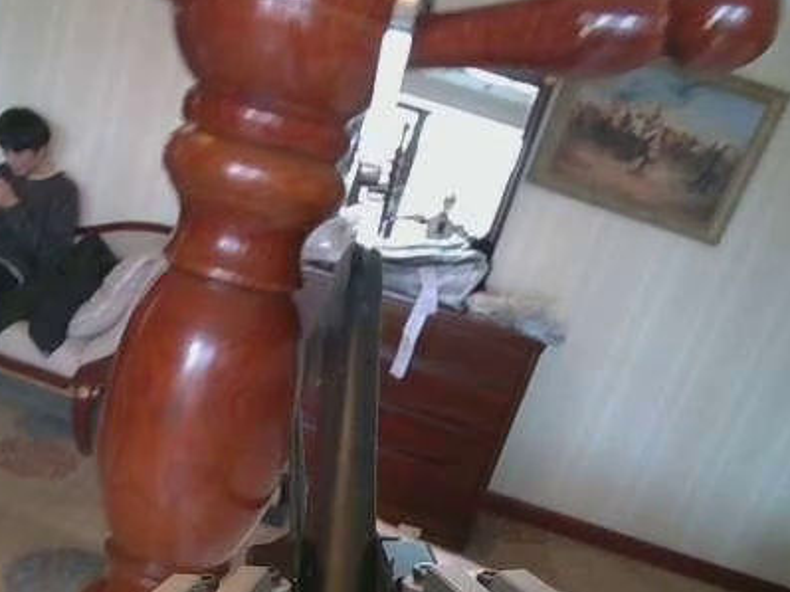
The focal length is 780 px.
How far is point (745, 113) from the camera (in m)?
2.995
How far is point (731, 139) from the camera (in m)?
3.024
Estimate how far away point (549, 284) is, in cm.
326.4
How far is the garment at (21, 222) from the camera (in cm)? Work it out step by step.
Real size ≈ 39.8 cm
Opposite edges: (2, 262), (44, 178)
Apparent size = √((44 − 2)² + (262 − 178)²) = 94 px
Depth = focal length × real size ÷ apparent size = 780 × 39.8 ÷ 94 = 330.3 cm
